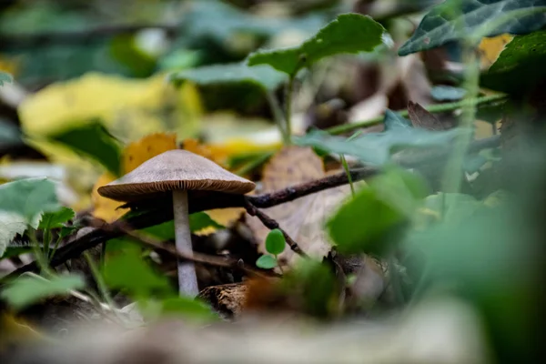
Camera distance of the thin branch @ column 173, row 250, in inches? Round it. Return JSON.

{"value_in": 10}

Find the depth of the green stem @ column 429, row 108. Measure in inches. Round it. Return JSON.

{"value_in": 13}

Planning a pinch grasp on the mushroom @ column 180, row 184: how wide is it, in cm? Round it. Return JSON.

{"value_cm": 4}

